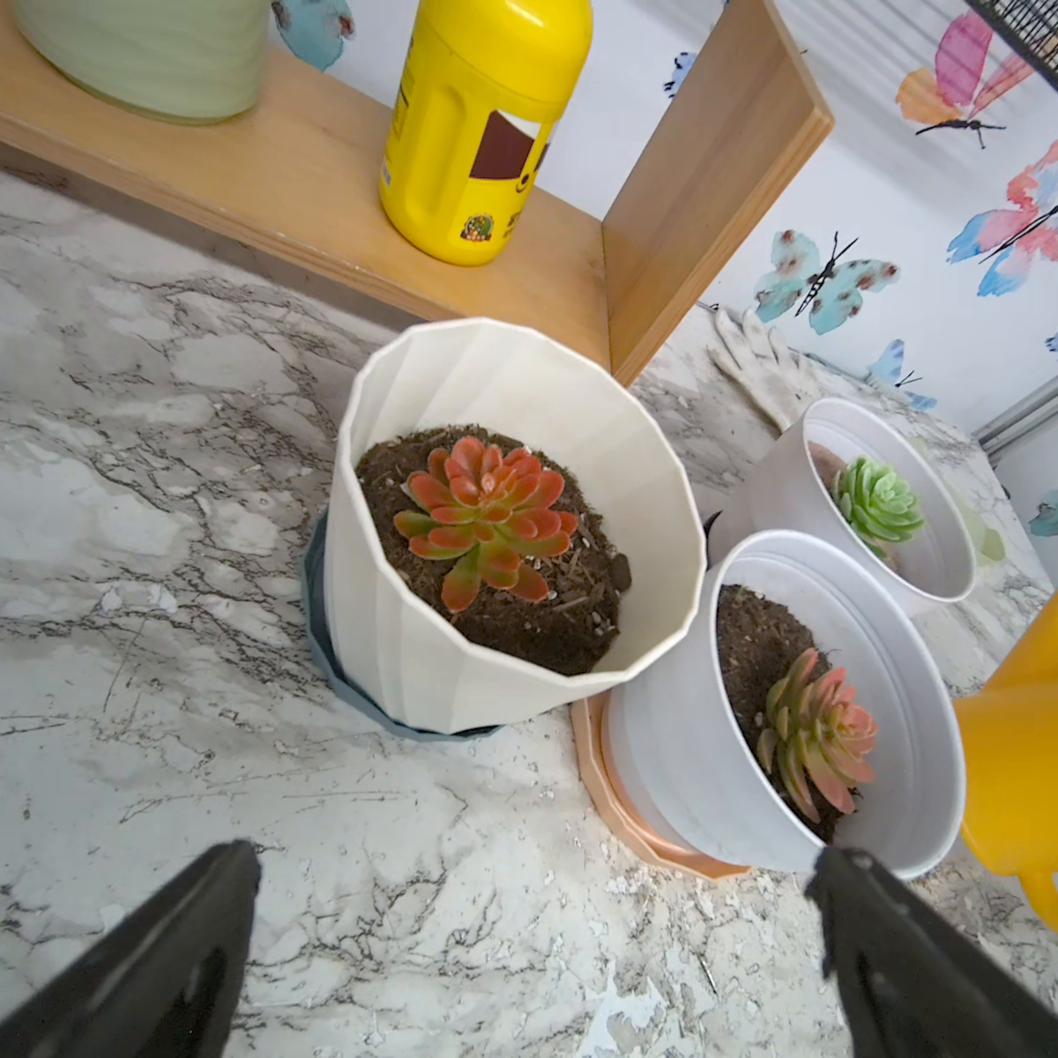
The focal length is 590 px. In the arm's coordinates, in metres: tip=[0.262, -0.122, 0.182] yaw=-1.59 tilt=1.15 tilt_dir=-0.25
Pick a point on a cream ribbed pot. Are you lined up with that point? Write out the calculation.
Cream ribbed pot: pixel (413, 641)
Going straight down, the gripper lands at: (325, 943)
Offset right in the image ≈ -0.009 m (as if seen from straight overhead; perspective puts the point's pixel right of the landing spot)
Offset up in the image ≈ 0.063 m
Image right, in the arm's axes = (cos(yaw), sin(yaw)) = (cos(-1.59), sin(-1.59)) = (-0.019, -1.000)
Image up, in the arm's axes = (-sin(yaw), cos(yaw)) = (1.000, -0.019)
Move = offset right × image right + offset up × image up = -0.009 × (-0.019, -1.000) + 0.063 × (1.000, -0.019) = (0.063, 0.008) m
Target = tip + move = (0.262, -0.122) + (0.063, 0.008) = (0.325, -0.114) m
Length of the move = √(0.063² + 0.008²) = 0.064 m
Lined up (within 0.02 m)? 0.064 ≥ 0.02, so no
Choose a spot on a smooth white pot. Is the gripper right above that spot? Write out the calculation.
Smooth white pot: pixel (678, 760)
Going straight down, the gripper lands at: (325, 943)
Offset right in the image ≈ 0.108 m
Offset up in the image ≈ 0.055 m
Image right, in the arm's axes = (cos(yaw), sin(yaw)) = (cos(-1.59), sin(-1.59)) = (-0.019, -1.000)
Image up, in the arm's axes = (-sin(yaw), cos(yaw)) = (1.000, -0.019)
Move = offset right × image right + offset up × image up = 0.108 × (-0.019, -1.000) + 0.055 × (1.000, -0.019) = (0.053, -0.109) m
Target = tip + move = (0.262, -0.122) + (0.053, -0.109) = (0.315, -0.231) m
Length of the move = √(0.053² + (-0.109)²) = 0.121 m
Lined up (within 0.02 m)? 0.121 ≥ 0.02, so no
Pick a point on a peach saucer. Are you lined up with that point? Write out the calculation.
Peach saucer: pixel (594, 786)
Going straight down, the gripper lands at: (325, 943)
Offset right in the image ≈ 0.113 m
Offset up in the image ≈ 0.062 m
Image right, in the arm's axes = (cos(yaw), sin(yaw)) = (cos(-1.59), sin(-1.59)) = (-0.019, -1.000)
Image up, in the arm's axes = (-sin(yaw), cos(yaw)) = (1.000, -0.019)
Move = offset right × image right + offset up × image up = 0.113 × (-0.019, -1.000) + 0.062 × (1.000, -0.019) = (0.060, -0.114) m
Target = tip + move = (0.262, -0.122) + (0.060, -0.114) = (0.322, -0.236) m
Length of the move = √(0.060² + (-0.114)²) = 0.129 m
Lined up (within 0.02 m)? 0.129 ≥ 0.02, so no
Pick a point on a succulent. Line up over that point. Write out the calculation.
Succulent: pixel (484, 517)
Going straight down, the gripper lands at: (325, 943)
Offset right in the image ≈ 0.010 m
Offset up in the image ≈ 0.111 m
Image right, in the arm's axes = (cos(yaw), sin(yaw)) = (cos(-1.59), sin(-1.59)) = (-0.019, -1.000)
Image up, in the arm's axes = (-sin(yaw), cos(yaw)) = (1.000, -0.019)
Move = offset right × image right + offset up × image up = 0.010 × (-0.019, -1.000) + 0.111 × (1.000, -0.019) = (0.111, -0.012) m
Target = tip + move = (0.262, -0.122) + (0.111, -0.012) = (0.373, -0.134) m
Length of the move = √(0.111² + (-0.012)²) = 0.112 m
Already lined up (within 0.02 m)? 0.112 ≥ 0.02, so no
